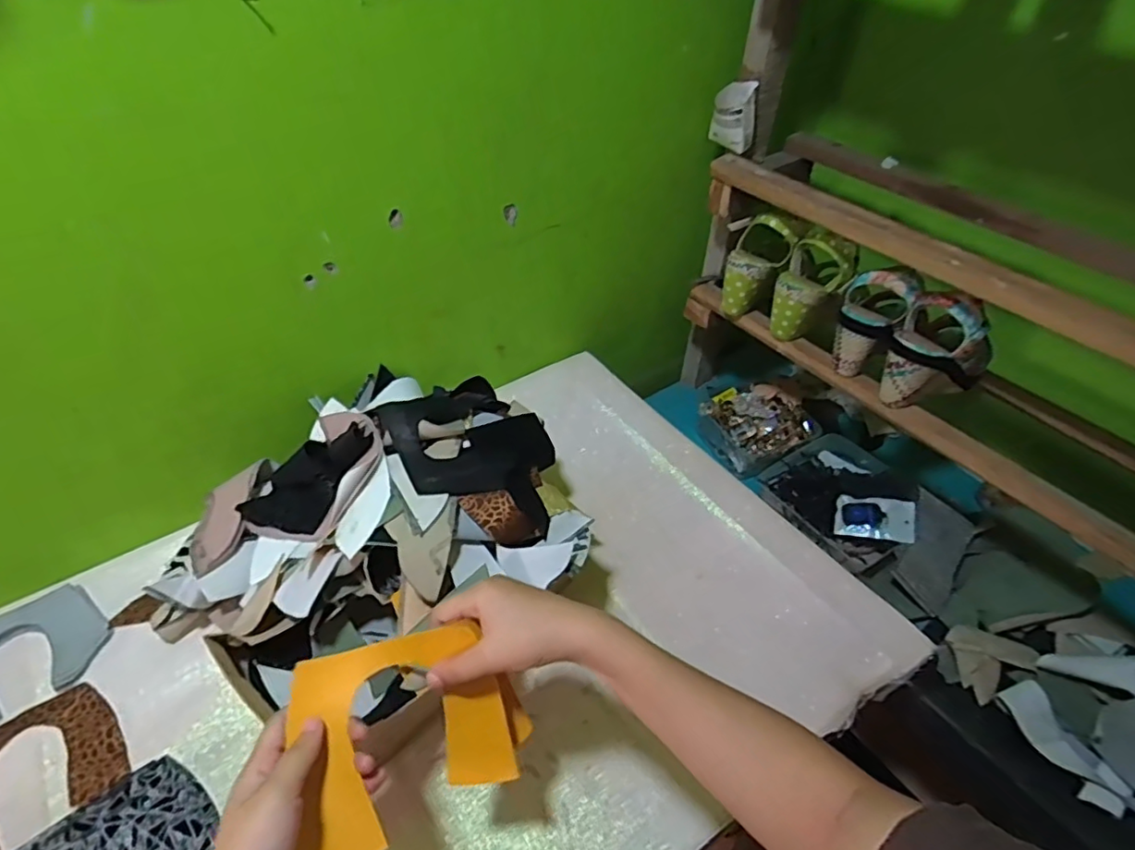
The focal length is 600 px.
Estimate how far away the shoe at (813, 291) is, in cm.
80.4
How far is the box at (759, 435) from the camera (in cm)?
100.9
